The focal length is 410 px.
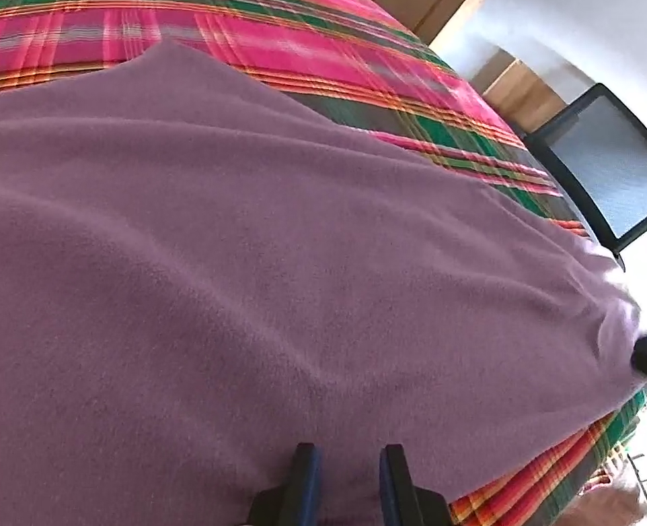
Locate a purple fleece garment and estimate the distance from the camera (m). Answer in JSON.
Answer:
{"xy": [155, 281], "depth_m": 0.118}

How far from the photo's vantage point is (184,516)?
0.293 feet

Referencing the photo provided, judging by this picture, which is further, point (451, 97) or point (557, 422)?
point (451, 97)

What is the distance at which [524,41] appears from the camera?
1.179 meters

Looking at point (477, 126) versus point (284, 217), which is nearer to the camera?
point (284, 217)

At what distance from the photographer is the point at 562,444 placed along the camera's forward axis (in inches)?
7.00

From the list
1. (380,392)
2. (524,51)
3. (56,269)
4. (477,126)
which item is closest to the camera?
(56,269)

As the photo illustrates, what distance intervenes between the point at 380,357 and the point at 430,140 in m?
0.228

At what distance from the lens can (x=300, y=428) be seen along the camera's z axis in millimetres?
117

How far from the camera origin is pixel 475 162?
1.106 feet

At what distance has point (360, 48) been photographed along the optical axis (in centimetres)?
39.8

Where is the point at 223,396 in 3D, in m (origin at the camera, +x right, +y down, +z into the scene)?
(-0.029, 0.037, 0.112)

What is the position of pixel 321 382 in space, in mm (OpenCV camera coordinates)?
(-1, 38, 128)

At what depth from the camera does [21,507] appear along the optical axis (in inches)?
2.77

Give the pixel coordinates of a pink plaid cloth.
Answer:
(87, 25)

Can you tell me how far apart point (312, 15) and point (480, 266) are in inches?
14.61

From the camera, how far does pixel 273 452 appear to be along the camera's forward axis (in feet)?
0.360

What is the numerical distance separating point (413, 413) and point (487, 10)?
64.46 inches

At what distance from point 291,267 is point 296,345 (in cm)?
3.3

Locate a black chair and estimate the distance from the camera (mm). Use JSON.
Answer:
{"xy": [612, 173], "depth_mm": 950}
